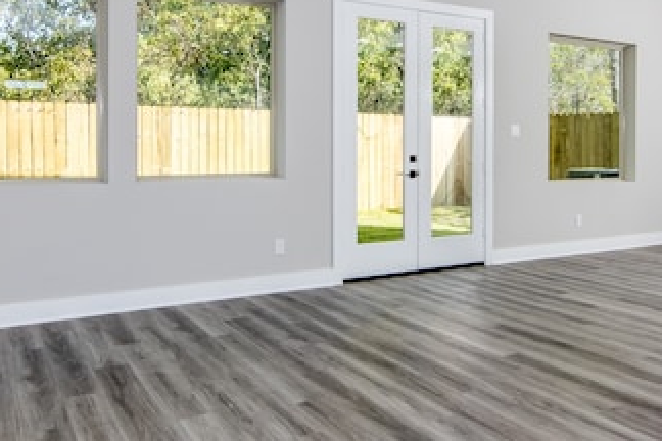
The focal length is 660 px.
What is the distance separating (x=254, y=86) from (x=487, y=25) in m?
2.38

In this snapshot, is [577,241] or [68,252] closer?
[68,252]

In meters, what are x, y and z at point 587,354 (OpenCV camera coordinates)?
(1.39, 0.71, 3.60)

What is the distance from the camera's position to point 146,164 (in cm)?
469

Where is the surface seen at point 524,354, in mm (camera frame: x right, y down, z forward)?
(1048, 713, 3609)

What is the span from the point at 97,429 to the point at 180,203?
221cm

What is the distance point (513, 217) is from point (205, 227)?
311 cm

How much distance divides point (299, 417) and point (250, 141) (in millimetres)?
2777

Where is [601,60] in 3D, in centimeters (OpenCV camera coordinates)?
(302, -179, 710)

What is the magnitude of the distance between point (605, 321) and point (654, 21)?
4596 mm

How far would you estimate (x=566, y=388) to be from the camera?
3.10m

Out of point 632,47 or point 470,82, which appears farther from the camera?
point 632,47

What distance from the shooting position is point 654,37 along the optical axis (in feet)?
23.8

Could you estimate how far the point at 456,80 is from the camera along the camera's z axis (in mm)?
5925

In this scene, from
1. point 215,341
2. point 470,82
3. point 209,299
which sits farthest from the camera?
point 470,82

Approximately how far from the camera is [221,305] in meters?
4.73

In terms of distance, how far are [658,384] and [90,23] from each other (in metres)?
4.04

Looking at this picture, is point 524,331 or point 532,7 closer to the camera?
point 524,331

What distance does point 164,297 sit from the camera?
15.4ft

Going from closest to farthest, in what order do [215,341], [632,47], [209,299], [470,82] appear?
[215,341] < [209,299] < [470,82] < [632,47]

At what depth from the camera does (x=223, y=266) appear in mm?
4927

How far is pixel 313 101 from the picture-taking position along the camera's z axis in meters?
5.17

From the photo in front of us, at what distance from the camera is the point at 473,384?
3165mm
